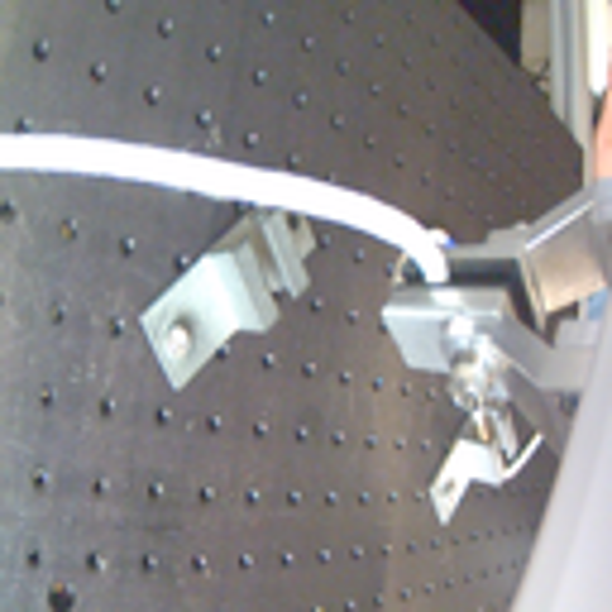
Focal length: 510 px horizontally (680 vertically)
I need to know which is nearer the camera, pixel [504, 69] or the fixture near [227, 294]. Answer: The fixture near [227, 294]
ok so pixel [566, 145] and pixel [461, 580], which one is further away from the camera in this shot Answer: Pixel [566, 145]
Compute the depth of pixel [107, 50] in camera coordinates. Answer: 7.3 in
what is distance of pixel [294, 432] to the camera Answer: 9.5 in
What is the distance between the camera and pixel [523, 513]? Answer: 14.9 in
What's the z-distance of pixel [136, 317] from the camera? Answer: 7.7 in
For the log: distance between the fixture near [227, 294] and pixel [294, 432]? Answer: 2.5 in
